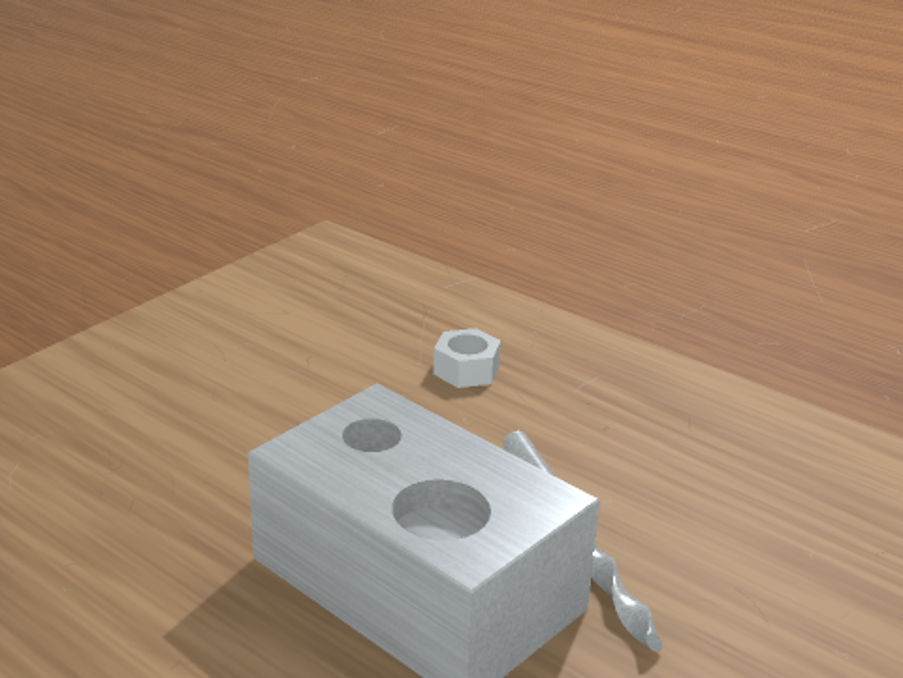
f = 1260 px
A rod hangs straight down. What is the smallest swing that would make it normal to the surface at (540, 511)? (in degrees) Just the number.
0
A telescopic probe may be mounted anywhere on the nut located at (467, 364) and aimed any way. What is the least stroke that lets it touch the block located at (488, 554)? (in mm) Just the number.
57
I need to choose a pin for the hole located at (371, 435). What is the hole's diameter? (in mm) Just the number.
15
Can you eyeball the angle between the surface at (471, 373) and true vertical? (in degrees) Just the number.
0
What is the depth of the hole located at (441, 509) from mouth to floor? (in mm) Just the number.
8
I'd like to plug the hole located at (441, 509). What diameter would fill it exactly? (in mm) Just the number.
23
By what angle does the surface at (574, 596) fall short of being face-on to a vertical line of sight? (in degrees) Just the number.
90
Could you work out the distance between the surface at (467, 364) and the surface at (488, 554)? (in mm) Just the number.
126
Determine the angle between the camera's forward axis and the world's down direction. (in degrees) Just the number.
60
